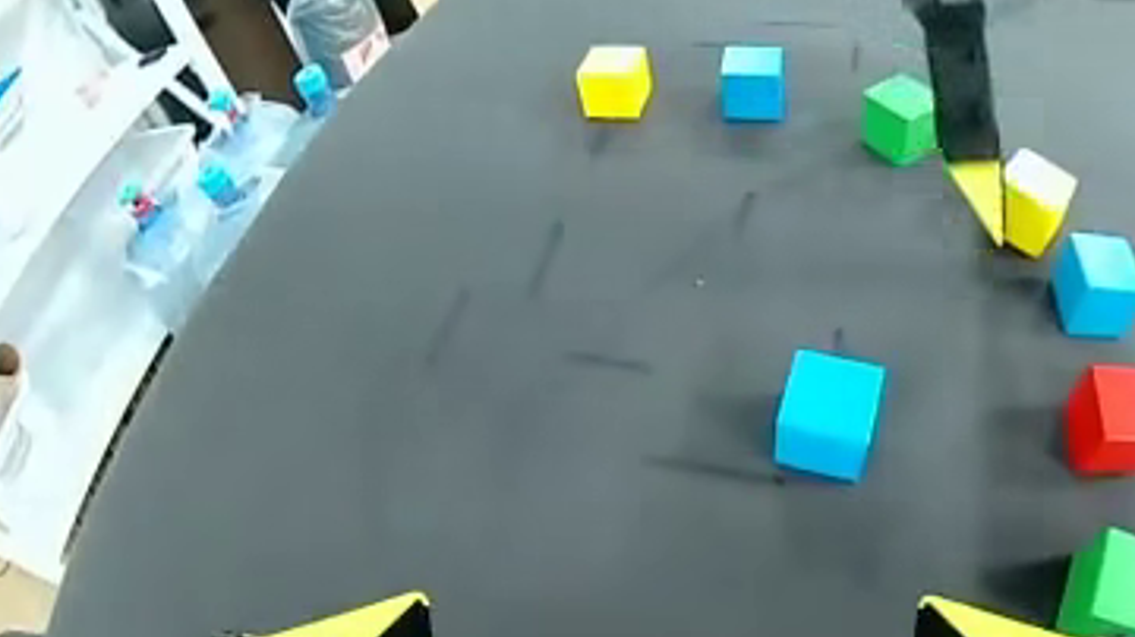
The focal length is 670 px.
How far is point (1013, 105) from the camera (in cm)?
32.2
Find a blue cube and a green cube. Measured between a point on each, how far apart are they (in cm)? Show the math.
Blue cube: at (833, 395), depth ≈ 20.7 cm
Green cube: at (903, 99), depth ≈ 28.4 cm
Difference across the image ≈ 14.8 cm
Depth difference = 28.4 - 20.7 = 7.7 cm
Straight-line distance = √(difference across the image² + depth difference²) = √(14.8² + 7.7²) = 16.7 cm
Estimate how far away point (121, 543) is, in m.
0.238
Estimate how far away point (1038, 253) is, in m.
0.259
